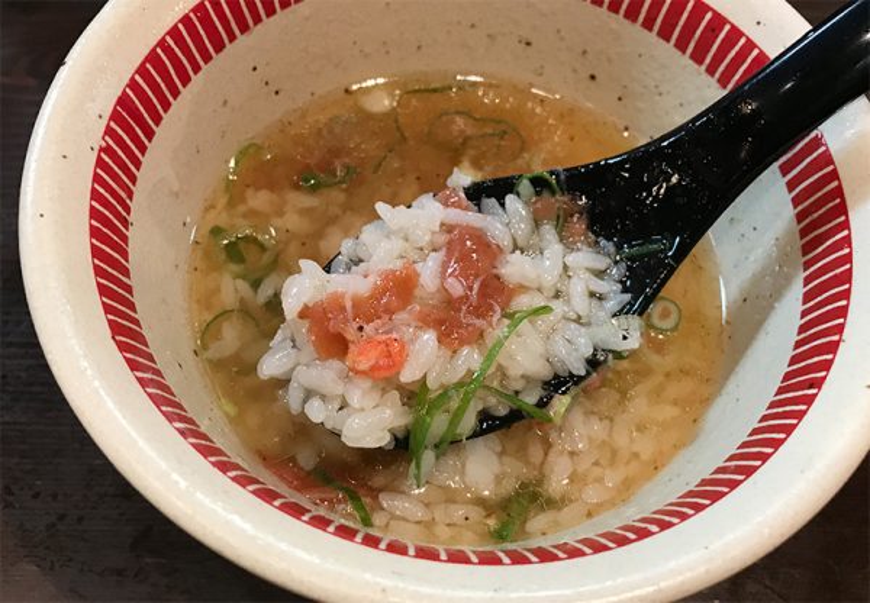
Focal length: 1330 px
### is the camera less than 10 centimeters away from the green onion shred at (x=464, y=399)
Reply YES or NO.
NO.

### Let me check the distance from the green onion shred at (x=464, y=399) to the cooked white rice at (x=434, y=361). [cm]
It's about 0.7 centimeters.

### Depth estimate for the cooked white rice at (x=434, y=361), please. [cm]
The cooked white rice at (x=434, y=361) sits about 17.9 centimeters away.

